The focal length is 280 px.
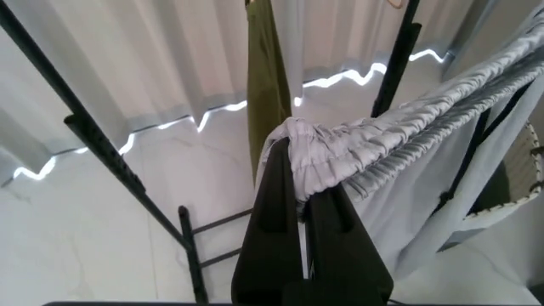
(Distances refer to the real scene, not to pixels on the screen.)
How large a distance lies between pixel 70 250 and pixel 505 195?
5.139 ft

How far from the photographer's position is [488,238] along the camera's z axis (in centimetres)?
104.3

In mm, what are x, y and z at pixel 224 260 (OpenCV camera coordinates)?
(-171, 403, 1041)

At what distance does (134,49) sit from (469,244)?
1.522 metres

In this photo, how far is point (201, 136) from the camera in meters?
1.430

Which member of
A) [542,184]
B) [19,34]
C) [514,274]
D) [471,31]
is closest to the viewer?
[19,34]

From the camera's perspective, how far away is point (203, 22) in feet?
3.759

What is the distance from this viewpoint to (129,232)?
1.129 m

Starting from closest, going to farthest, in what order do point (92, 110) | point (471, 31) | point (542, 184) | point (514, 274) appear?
point (542, 184)
point (514, 274)
point (92, 110)
point (471, 31)

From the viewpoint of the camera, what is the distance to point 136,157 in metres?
1.366

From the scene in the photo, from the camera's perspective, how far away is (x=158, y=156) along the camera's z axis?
4.471 feet

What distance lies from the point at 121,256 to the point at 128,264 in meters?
0.051

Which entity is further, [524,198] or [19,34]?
[524,198]

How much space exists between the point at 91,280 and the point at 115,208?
0.294 metres

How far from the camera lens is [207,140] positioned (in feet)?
4.631

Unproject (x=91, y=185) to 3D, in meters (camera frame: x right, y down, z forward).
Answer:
(-0.832, 0.148, 1.275)

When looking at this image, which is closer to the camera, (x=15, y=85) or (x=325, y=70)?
(x=15, y=85)

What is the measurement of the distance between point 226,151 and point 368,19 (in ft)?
3.235

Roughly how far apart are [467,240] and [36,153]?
1.905 metres

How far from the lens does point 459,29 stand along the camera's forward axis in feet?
5.250

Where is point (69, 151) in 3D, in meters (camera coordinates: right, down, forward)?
(-1.026, -0.012, 1.397)

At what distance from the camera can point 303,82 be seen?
1.507m

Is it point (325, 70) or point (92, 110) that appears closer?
point (92, 110)
